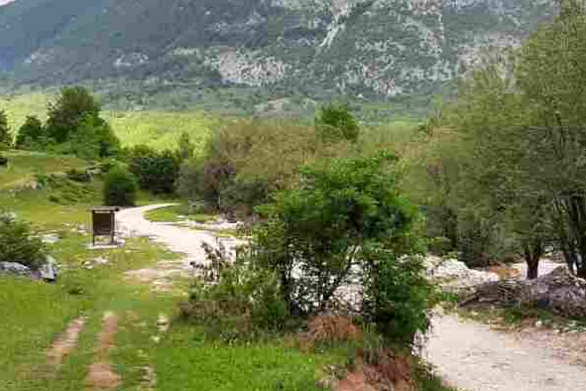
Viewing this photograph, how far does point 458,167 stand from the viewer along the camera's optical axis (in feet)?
134

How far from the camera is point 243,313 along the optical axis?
20934 mm

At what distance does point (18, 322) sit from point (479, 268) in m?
35.2

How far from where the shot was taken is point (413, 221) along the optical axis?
21.0m

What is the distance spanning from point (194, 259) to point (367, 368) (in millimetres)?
24306

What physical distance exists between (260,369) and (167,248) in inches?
1212

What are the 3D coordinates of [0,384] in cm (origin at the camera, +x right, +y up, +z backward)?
(-620, -402, -1488)

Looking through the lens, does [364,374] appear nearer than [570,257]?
Yes

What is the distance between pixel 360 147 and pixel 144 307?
38.9m

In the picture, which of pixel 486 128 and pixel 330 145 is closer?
pixel 486 128

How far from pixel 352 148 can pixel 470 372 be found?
41.0 m

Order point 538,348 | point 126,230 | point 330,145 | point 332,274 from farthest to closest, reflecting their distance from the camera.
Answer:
point 330,145
point 126,230
point 538,348
point 332,274

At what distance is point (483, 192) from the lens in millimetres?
36240

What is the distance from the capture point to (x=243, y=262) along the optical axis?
21.9 m

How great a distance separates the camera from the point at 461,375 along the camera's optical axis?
75.9 feet

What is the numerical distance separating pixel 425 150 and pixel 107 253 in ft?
71.6

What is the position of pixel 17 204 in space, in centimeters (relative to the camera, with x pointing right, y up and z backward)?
(-2910, -105, -7482)

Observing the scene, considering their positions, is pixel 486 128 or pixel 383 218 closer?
pixel 383 218

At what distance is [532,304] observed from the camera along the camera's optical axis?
33.1 m

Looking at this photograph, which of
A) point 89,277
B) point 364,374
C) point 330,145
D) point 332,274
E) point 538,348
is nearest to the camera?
point 364,374

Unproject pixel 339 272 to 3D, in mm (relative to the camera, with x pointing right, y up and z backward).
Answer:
(1404, -2317, -20966)

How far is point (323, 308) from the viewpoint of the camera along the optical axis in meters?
21.2

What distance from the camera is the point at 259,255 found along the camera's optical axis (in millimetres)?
21628
